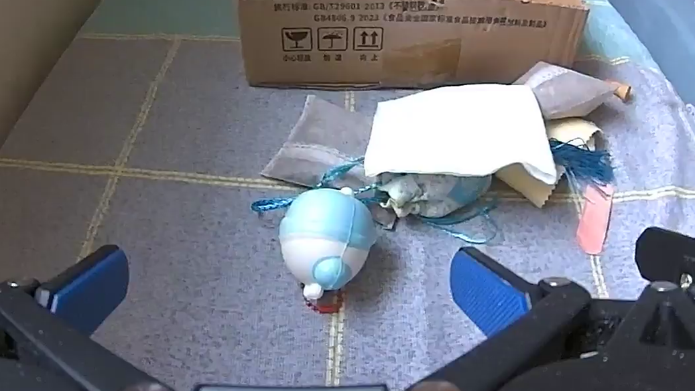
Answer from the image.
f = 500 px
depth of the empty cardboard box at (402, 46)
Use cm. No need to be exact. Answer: Around 33 cm.
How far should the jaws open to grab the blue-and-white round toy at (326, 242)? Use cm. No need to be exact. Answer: I'd say 5 cm.
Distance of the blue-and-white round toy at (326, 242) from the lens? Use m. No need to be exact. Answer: I'd estimate 0.23 m.
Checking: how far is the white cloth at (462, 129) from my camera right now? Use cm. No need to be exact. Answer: Its depth is about 27 cm.
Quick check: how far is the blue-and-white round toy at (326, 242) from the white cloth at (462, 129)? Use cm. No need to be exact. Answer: It comes to 10 cm.
